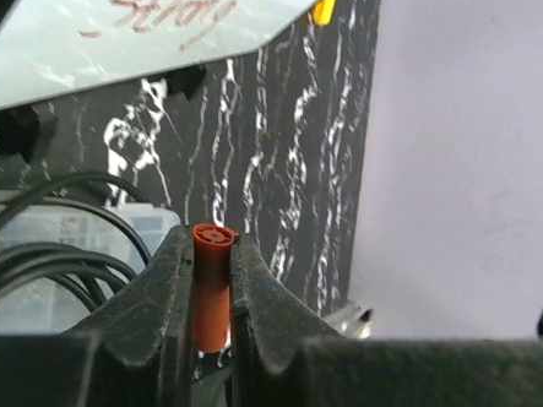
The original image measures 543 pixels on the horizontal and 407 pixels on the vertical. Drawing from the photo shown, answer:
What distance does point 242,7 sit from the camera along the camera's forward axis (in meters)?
0.32

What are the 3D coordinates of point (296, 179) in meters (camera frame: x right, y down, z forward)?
(0.026, -0.028, 0.610)

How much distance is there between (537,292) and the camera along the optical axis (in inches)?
29.25

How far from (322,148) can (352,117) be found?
0.11 m

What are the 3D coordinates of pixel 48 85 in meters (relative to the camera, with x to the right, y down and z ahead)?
(-0.110, -0.058, 0.249)

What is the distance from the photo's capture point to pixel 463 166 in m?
0.78

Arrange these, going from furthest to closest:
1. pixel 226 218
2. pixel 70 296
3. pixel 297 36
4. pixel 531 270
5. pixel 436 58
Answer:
pixel 436 58 → pixel 531 270 → pixel 297 36 → pixel 226 218 → pixel 70 296

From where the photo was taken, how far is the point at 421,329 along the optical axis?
813 mm

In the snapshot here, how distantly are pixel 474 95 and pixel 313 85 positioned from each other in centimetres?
28.7

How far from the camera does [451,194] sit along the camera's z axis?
0.79m

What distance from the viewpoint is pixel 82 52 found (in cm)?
23.7

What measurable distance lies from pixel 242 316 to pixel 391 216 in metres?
0.77

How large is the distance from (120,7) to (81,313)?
161 millimetres

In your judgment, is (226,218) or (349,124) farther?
(349,124)

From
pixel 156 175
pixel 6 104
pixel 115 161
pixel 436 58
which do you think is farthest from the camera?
pixel 436 58

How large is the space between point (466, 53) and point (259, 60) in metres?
0.41

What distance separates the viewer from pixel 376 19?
0.79 meters

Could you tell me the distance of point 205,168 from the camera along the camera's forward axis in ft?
1.47

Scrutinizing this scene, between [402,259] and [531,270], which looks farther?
[402,259]

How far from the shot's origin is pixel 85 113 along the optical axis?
320mm

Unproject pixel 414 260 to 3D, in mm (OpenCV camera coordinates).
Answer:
(210, 83, 814)

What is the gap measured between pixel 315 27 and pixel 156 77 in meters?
0.29
